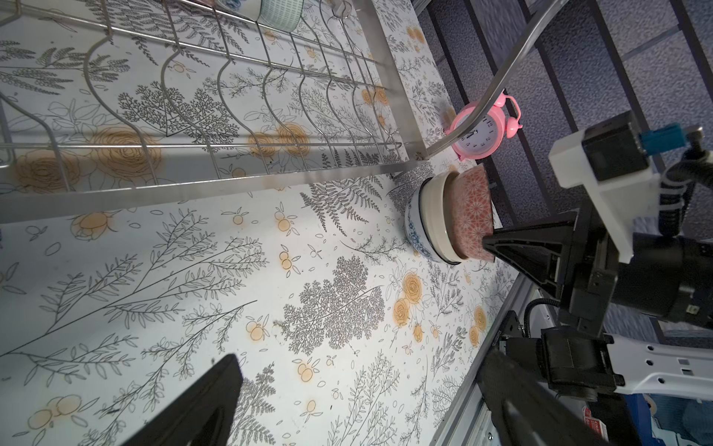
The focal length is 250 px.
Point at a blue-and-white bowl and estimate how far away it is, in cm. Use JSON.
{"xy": [417, 236], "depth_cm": 32.4}
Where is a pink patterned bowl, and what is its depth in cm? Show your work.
Pixel: (471, 208)
Endpoints: (470, 169), (472, 257)
Apparent size = sqrt((472 - 470)^2 + (257 - 169)^2) = 88 px
True size: about 9.7 cm
Depth = focal length * true size / apparent size = 250 * 9.7 / 88 = 27.6 cm
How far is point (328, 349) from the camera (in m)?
0.248
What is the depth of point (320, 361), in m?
0.240
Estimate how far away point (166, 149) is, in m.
0.205
